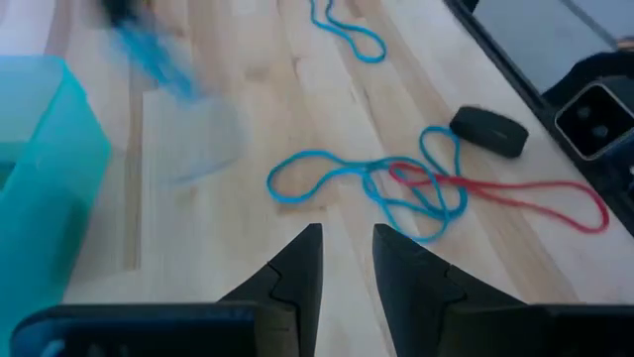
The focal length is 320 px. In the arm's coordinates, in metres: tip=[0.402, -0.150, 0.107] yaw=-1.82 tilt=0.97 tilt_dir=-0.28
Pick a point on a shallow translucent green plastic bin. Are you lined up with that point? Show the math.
Shallow translucent green plastic bin: at (53, 142)
Where the gripper would land if lowered straight down: (329, 309)
Error right in the image ~ -0.155 m
Error up in the image ~ 0.071 m
Image right, in the arm's axes = (cos(yaw), sin(yaw)) = (cos(-1.82), sin(-1.82)) = (-0.247, -0.969)
Image up, in the arm's axes = (-sin(yaw), cos(yaw)) = (0.969, -0.247)
Move = error right * image right + error up * image up = -0.155 * (-0.247, -0.969) + 0.071 * (0.969, -0.247) = (0.107, 0.133) m
Target = tip + move = (0.402, -0.150) + (0.107, 0.133) = (0.509, -0.017) m
Distance to move = sqrt(0.107**2 + 0.133**2) = 0.171 m
Lined up (within 0.02 m)? 0.171 >= 0.02, so no
